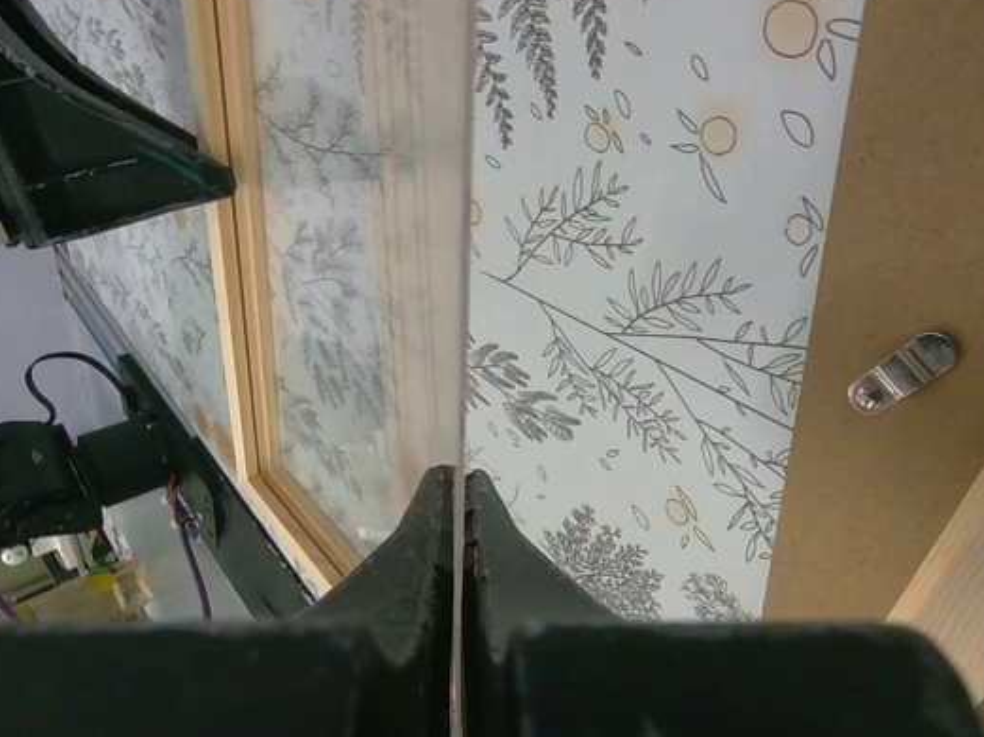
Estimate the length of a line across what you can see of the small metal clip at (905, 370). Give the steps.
Actual size ~ 2.3 cm
Endpoints: (853, 406), (952, 340)
Size in pixels = sqrt((952 - 853)**2 + (406 - 340)**2) = 119 px
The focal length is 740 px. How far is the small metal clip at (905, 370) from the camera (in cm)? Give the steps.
Depth = focal length * actual size / size in pixels = 740 * 2.3 / 119 = 14.3 cm
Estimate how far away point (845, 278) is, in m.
0.14
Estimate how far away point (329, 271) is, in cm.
31.2
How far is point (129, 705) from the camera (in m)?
0.03
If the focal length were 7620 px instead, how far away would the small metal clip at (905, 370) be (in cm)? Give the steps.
Depth = focal length * actual size / size in pixels = 7620 * 2.3 / 119 = 147.3 cm
